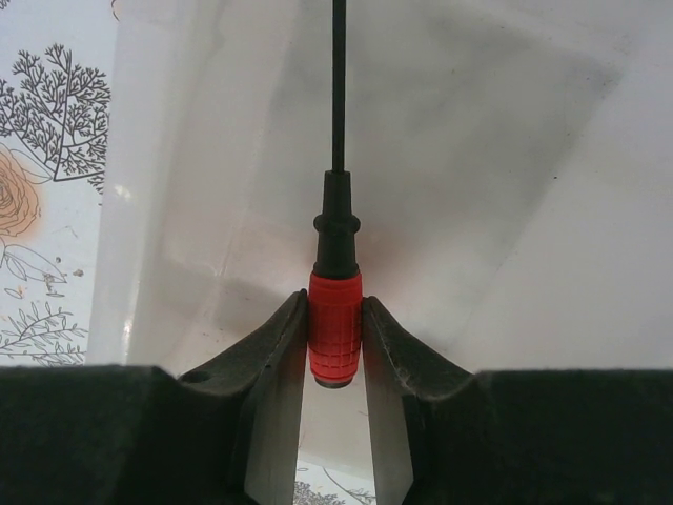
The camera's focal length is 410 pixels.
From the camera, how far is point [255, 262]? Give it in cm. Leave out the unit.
16
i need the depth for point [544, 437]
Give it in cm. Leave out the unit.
3
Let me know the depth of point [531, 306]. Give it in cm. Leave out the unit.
16
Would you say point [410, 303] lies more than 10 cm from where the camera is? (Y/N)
Y
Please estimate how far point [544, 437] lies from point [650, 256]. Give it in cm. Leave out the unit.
16
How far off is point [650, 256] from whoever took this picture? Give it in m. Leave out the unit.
0.15
